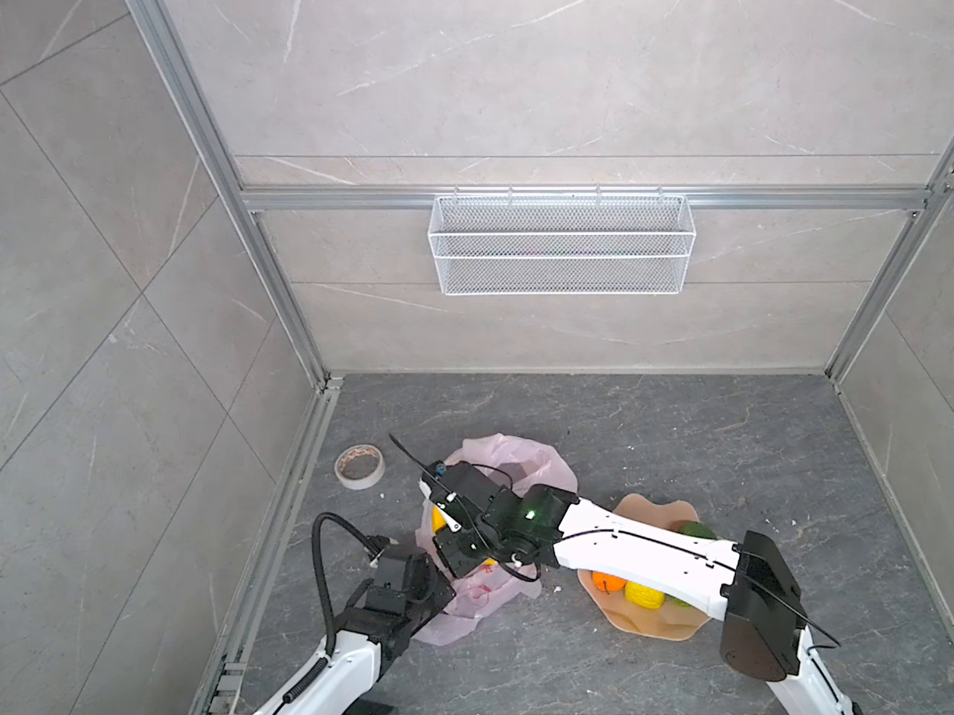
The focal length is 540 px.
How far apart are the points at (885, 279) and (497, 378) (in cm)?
80.8
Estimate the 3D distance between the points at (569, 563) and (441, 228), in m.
0.634
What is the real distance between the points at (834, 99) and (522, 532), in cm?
81.9
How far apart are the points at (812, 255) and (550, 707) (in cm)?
92.1
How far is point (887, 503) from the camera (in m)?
1.070
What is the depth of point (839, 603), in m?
0.901
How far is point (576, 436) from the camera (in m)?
1.118
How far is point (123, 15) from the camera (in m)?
0.705
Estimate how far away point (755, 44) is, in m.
0.771
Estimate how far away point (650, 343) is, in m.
1.208
